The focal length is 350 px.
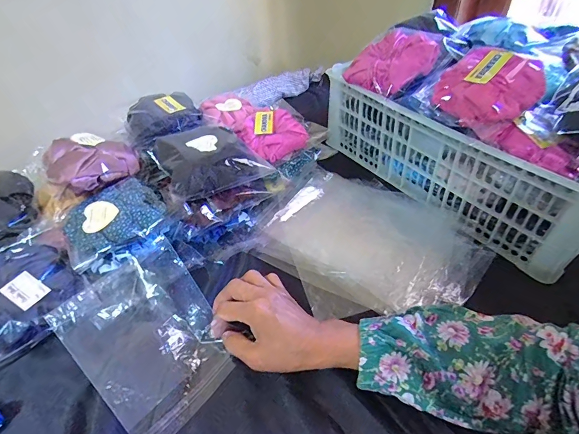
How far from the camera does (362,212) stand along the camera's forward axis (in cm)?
53.4

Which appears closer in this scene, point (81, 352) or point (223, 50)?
point (81, 352)

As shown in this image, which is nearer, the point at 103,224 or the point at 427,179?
the point at 103,224

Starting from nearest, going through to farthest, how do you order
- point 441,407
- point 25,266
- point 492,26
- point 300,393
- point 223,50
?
point 441,407 < point 300,393 < point 25,266 < point 492,26 < point 223,50

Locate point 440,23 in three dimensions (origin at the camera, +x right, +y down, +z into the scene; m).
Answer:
(0.243, -0.311, 0.567)

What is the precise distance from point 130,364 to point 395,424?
27.1 cm

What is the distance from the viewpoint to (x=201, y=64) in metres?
0.76

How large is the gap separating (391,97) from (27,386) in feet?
1.89

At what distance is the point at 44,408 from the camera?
0.36 meters

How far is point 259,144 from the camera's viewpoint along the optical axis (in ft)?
1.77

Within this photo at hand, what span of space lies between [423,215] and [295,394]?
313mm

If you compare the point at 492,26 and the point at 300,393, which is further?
the point at 492,26

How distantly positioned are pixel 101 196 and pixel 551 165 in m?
0.54

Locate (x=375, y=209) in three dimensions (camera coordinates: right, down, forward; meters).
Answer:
(0.131, -0.011, 0.533)

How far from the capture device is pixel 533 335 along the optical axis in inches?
12.65

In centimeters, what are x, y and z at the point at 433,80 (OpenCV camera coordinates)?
(19.7, -18.6, 48.1)

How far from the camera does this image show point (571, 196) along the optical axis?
373 millimetres

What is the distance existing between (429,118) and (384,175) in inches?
6.13

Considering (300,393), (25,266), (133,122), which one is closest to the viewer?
(300,393)

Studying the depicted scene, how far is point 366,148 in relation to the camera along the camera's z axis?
2.037 ft

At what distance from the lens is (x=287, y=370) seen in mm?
352

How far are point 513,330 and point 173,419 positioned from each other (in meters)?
0.34

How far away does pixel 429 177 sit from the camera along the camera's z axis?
20.74 inches
